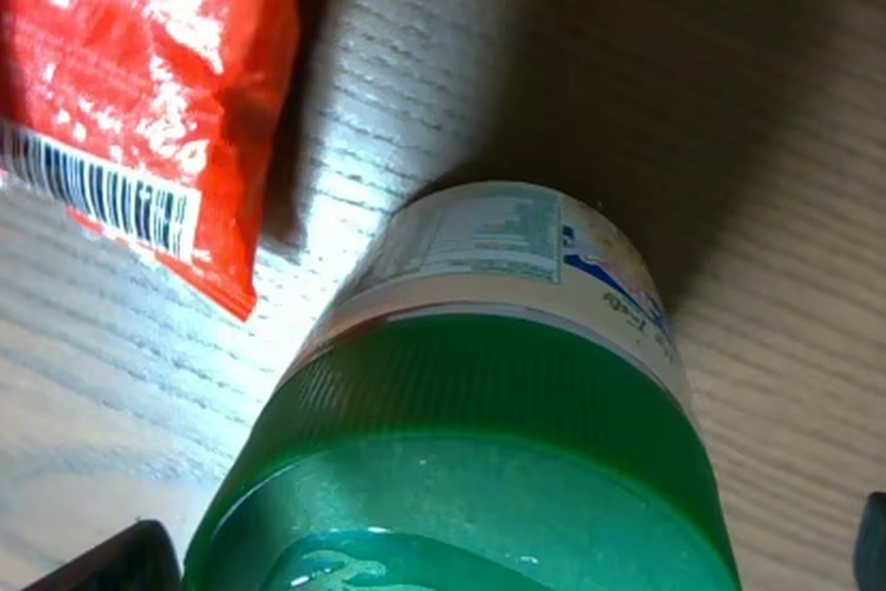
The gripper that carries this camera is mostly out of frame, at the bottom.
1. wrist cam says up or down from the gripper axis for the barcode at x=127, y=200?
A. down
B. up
B.
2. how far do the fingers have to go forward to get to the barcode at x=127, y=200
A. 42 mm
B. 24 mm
A.
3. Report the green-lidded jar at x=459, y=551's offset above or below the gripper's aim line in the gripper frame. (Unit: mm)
Up: 18 mm.
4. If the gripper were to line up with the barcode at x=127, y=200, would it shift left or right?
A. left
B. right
A.
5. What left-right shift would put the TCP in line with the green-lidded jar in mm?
Left: 4 mm.
